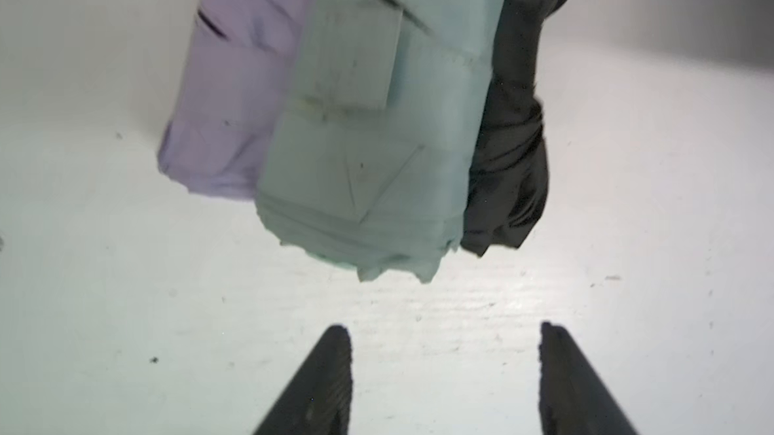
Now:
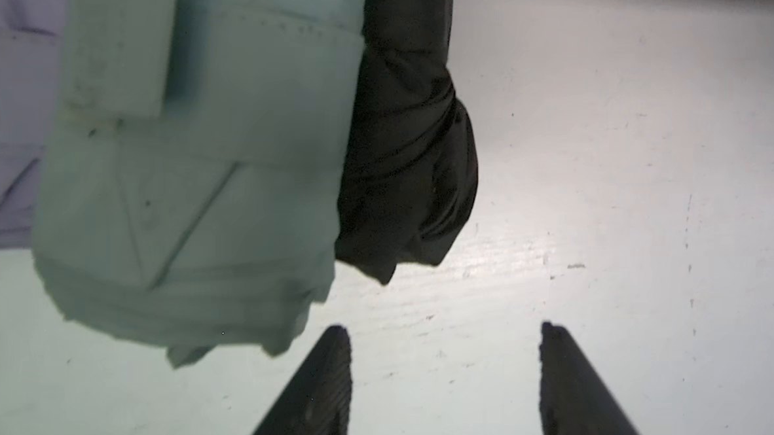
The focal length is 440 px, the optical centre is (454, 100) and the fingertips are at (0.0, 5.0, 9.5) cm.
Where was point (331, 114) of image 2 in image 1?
[471, 121]
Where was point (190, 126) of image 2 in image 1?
[393, 119]
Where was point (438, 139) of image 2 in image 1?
[530, 150]
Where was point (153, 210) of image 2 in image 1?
[365, 170]
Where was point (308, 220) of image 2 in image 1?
[452, 191]
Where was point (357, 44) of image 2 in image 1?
[489, 75]
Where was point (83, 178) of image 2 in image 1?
[313, 147]
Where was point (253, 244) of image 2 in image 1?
[421, 202]
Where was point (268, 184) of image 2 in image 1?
[434, 163]
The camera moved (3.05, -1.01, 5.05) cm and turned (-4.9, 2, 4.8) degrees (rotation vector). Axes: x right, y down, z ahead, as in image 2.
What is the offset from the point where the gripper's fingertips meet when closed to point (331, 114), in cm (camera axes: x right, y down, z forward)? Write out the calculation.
In image 1: (471, 121)
Lens distortion: small
Without the rotation = (471, 121) rotated by (4.9, -2, -4.8) degrees = (456, 83)
Shift in x = 456 - 331 = 125 px
Pixels from centre = 456 - 454 = 2 px
Depth = (focal length * move right - pixels from centre * move ahead) / shift = (440 * 3.05 - 2 * 5.05) / 125 = (1342 - 10.1) / 125 = 1331.9 / 125 = 10.7 cm
Right of the camera = (x - centre x) * depth / focal length = (331 - 454) * 10.7 / 440 = -3.0 cm
Down from the camera = (y - centre y) * depth / focal length = (114 - 100) * 10.7 / 440 = 0.3 cm
From the fingertips = (right, down, depth) - fingertips = (-3.0, 0.3, 10.7) - (0.0, 5.0, 9.5) = (-3.0, -4.7, 1.2) cm
Between the fingers? no
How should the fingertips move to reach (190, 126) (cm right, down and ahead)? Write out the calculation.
In image 1: (393, 119)
Lens distortion: small
Without the rotation = (393, 119) rotated by (4.9, -2, -4.8) degrees = (378, 87)
Shift in x = 378 - 190 = 188 px
Pixels from centre = 378 - 454 = -76 px
Depth = (focal length * move right - pixels from centre * move ahead) / shift = (440 * 3.05 - (-76) * 5.05) / 188 = (1342 - (-383.8)) / 188 = 1725.8 / 188 = 9.2 cm
Right of the camera = (x - centre x) * depth / focal length = (190 - 454) * 9.2 / 440 = -5.5 cm
Down from the camera = (y - centre y) * depth / focal length = (126 - 100) * 9.2 / 440 = 0.5 cm
From the fingertips = (right, down, depth) - fingertips = (-5.5, 0.5, 9.2) - (0.0, 5.0, 9.5) = (-5.5, -4.5, -0.3) cm
Between the fingers? no
